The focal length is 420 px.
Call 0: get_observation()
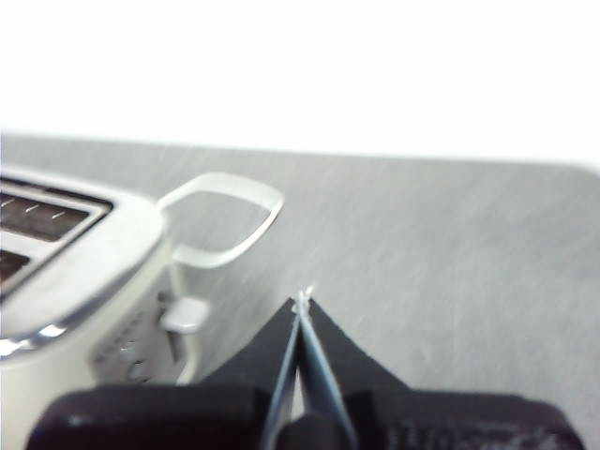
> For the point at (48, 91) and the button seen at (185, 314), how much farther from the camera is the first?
46.9 cm.
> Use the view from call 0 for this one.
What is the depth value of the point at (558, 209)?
62.0 cm.
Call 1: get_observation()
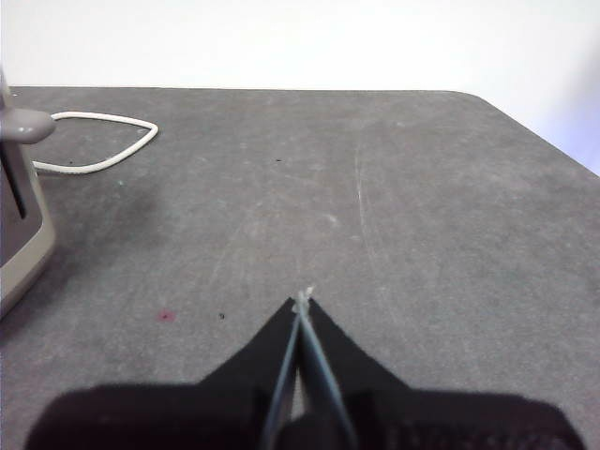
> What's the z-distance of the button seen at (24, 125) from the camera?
23.0 cm.
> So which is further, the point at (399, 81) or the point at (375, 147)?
The point at (399, 81).
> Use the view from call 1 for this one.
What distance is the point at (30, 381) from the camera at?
23.9 cm.
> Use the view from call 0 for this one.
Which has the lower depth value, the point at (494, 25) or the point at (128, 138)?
The point at (494, 25).
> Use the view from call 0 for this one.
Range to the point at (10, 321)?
22.6 cm.
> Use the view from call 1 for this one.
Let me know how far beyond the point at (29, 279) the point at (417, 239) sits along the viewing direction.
9.6 cm.
